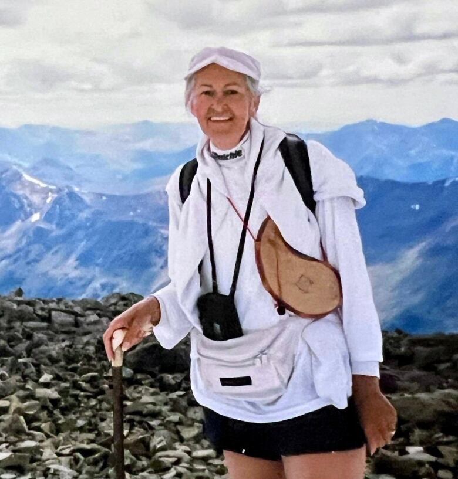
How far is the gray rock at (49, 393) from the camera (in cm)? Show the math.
Opposite edges: (34, 393), (60, 395)
True span ≈ 14.1 cm
Span in the image = √((60 - 34)² + (395 - 393)²) = 26 px
Focal length ≈ 820 px
Distance from the camera = focal length × true span / span in the image = 820 × 14.1 / 26 = 444.7 cm
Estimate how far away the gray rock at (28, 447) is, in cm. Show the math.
Opposite edges: (14, 446), (39, 446)
True span ≈ 11.9 cm
Span in the image = 39 - 14 = 25 px
Distance from the camera = focal length × true span / span in the image = 820 × 11.9 / 25 = 390.3 cm
